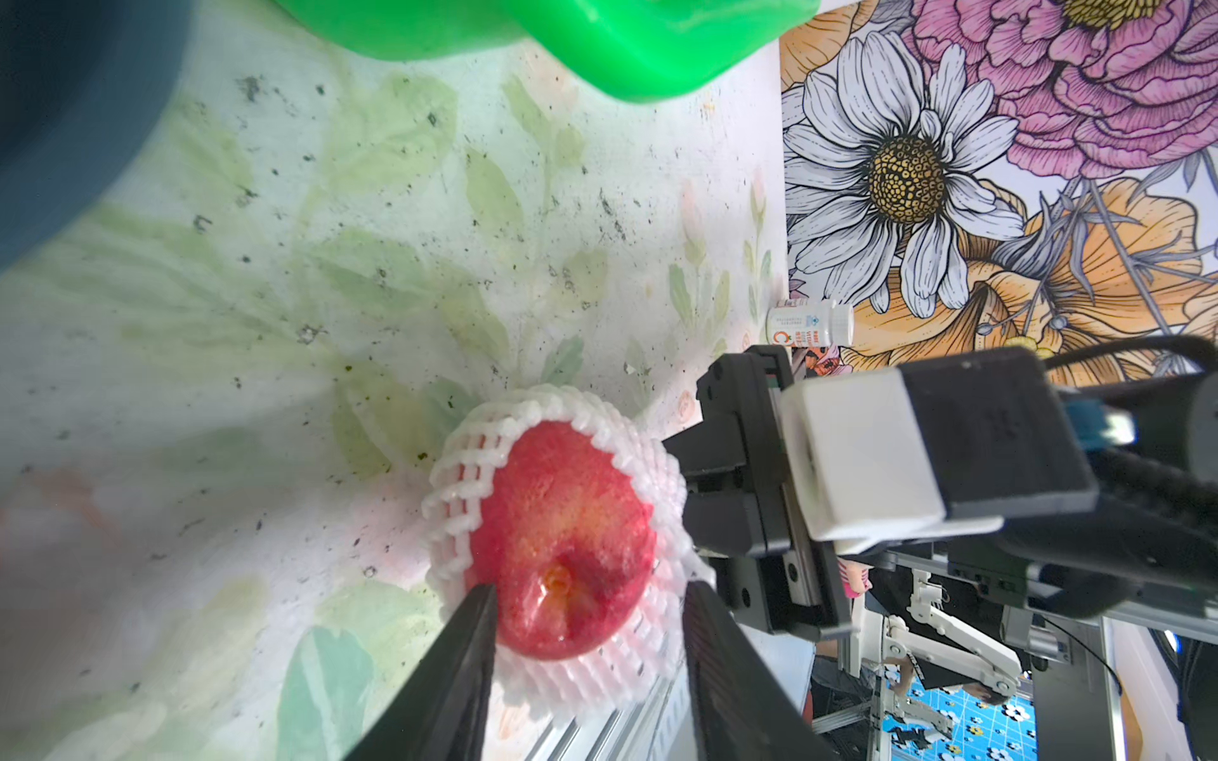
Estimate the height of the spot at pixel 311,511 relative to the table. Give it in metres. 0.00 meters
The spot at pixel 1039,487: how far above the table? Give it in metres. 0.15 meters
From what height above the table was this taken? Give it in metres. 0.13 meters
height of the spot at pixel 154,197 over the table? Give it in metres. 0.00 meters
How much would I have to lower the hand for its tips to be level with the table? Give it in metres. 0.08 meters
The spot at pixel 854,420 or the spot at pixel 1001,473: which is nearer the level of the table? the spot at pixel 854,420
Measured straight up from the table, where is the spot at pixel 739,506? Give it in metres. 0.08 meters
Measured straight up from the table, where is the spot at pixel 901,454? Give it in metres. 0.13 meters
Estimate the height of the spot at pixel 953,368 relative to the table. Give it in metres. 0.14 meters
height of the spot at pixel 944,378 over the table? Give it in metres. 0.14 meters
